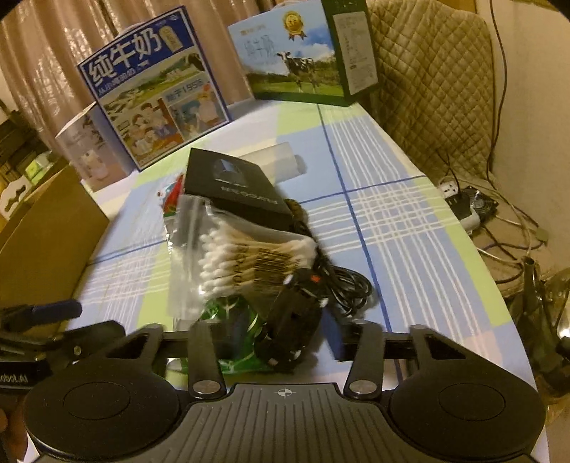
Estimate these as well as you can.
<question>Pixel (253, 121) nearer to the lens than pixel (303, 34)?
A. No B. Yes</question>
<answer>A</answer>
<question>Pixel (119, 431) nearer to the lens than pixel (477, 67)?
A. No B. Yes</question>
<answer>B</answer>
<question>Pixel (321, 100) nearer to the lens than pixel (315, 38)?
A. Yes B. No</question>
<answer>B</answer>
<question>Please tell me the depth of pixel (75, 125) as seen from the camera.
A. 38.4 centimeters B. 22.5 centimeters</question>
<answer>A</answer>
